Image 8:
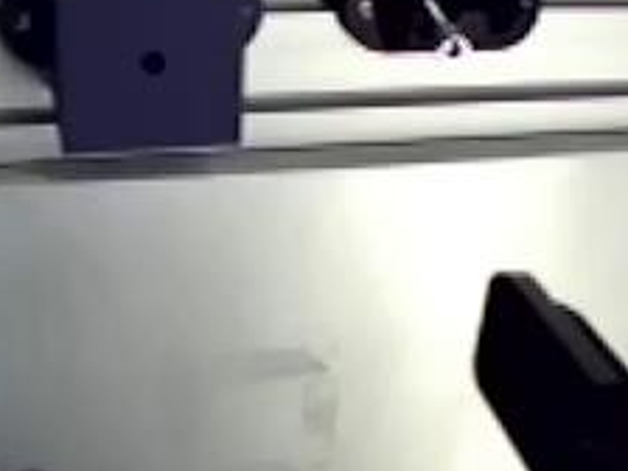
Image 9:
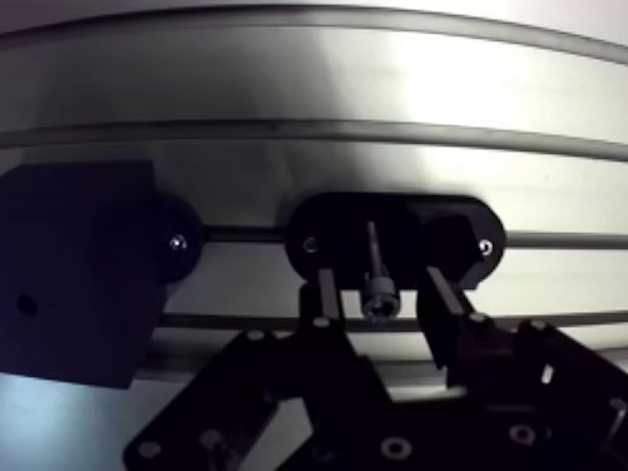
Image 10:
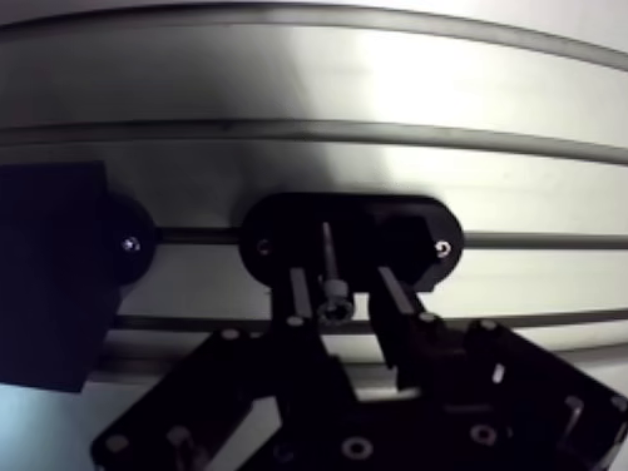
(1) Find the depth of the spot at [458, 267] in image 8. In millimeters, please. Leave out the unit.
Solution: 581
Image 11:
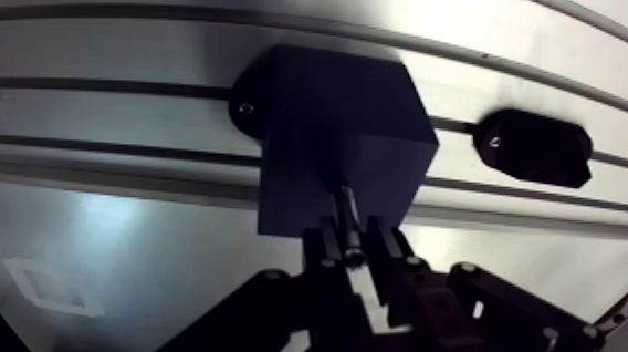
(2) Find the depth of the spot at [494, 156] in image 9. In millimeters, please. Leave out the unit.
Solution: 209
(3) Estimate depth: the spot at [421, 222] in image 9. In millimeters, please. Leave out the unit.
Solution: 209
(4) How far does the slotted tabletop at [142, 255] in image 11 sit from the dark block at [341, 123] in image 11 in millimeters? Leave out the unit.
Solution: 228
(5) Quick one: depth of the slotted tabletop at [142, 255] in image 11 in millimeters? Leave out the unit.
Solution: 326
